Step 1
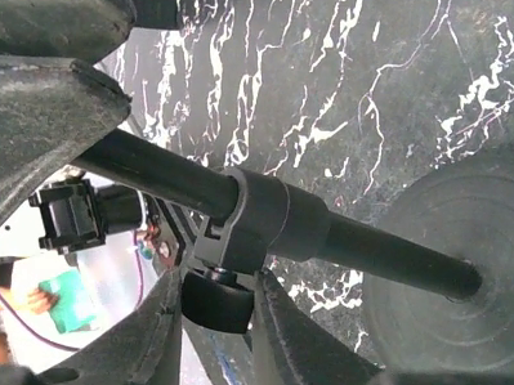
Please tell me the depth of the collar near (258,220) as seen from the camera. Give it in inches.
The camera sees the collar near (258,220) at a depth of 5.1 inches.
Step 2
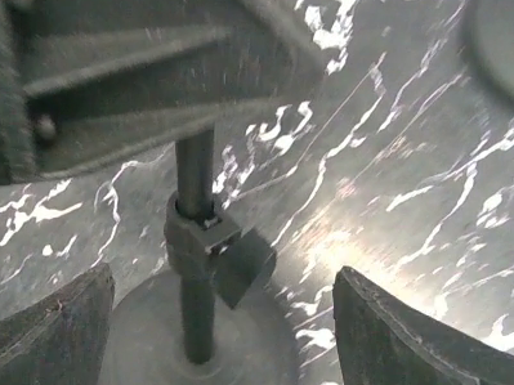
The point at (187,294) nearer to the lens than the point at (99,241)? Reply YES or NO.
YES.
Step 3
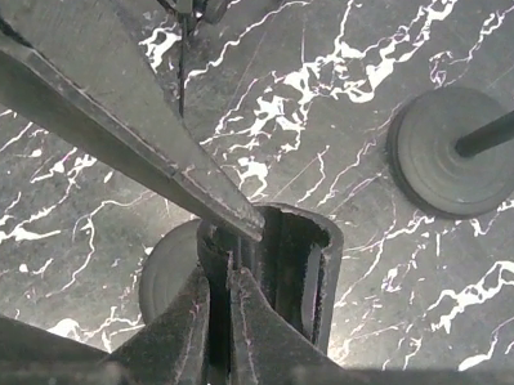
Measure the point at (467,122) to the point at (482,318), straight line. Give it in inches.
Straight-line distance, the point at (467,122) to the point at (482,318): 6.2 inches.
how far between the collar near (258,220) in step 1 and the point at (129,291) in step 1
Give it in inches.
The point at (129,291) in step 1 lies at a distance from the collar near (258,220) in step 1 of about 28.4 inches.
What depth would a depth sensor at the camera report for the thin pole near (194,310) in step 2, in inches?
Along the camera's viewing axis, the thin pole near (194,310) in step 2 is 8.7 inches out.
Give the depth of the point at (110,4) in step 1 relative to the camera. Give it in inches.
The distance between the lens and the point at (110,4) in step 1 is 3.3 inches.
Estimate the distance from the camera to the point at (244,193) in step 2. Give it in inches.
The depth of the point at (244,193) in step 2 is 13.0 inches.
